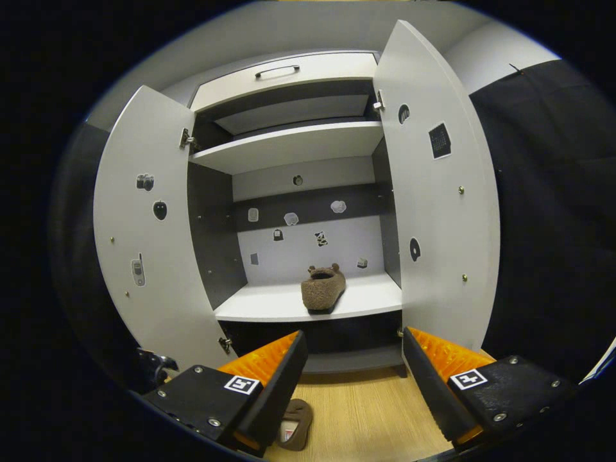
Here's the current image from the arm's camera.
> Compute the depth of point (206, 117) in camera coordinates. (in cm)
47.6cm
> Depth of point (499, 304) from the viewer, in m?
0.599m
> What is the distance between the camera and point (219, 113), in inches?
19.0in
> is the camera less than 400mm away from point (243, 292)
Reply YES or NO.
NO
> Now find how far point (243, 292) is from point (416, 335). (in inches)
23.3in
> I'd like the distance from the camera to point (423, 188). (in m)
0.238m
